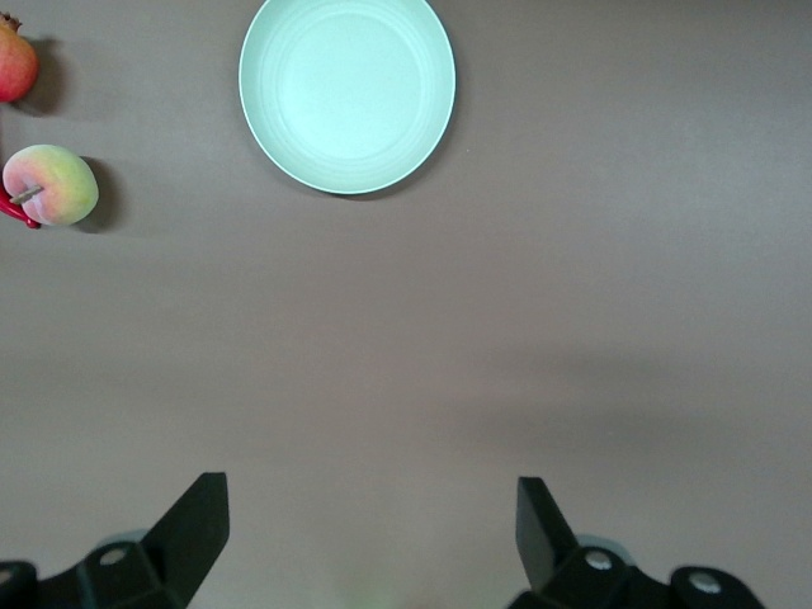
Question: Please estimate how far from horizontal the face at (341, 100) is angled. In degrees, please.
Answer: 1

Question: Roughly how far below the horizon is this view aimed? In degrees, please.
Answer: 81

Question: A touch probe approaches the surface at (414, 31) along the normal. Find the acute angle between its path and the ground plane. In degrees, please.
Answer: 68

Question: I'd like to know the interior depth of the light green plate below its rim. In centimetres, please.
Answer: 1.7

